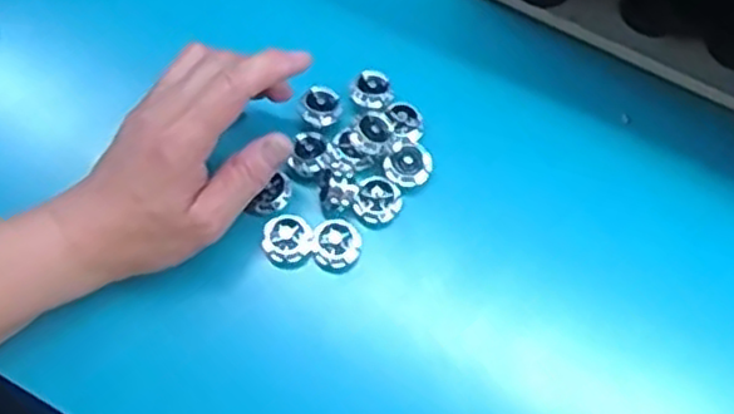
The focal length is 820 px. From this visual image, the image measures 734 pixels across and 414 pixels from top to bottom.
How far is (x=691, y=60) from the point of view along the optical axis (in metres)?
0.472

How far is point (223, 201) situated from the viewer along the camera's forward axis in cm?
40.5

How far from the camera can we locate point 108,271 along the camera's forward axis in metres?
0.411

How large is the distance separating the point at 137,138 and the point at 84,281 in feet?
0.254

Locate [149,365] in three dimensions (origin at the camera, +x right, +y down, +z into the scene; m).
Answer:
(-0.121, 0.088, 0.462)

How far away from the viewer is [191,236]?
1.329ft

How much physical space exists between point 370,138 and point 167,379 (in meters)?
0.174

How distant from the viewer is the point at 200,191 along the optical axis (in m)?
0.404

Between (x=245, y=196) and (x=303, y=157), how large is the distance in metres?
0.054

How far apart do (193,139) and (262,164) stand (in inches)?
1.62

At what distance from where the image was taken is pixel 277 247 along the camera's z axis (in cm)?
43.7

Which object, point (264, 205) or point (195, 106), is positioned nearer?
point (195, 106)

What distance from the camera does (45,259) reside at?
401 mm

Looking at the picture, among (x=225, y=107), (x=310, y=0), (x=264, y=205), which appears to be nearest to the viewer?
(x=225, y=107)

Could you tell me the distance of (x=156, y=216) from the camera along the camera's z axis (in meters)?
0.395

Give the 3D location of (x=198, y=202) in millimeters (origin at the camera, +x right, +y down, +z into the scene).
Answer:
(-82, -2, 401)

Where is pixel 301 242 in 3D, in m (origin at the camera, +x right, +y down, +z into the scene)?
(-0.035, 0.019, 0.436)

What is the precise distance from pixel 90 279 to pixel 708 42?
357 mm

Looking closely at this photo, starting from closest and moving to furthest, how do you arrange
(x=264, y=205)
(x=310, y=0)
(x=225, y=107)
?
1. (x=225, y=107)
2. (x=264, y=205)
3. (x=310, y=0)

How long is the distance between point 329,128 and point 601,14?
17.3 centimetres

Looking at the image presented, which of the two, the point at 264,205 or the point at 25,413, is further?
the point at 25,413

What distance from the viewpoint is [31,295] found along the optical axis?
40.8 centimetres

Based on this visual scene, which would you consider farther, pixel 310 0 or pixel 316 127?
pixel 310 0
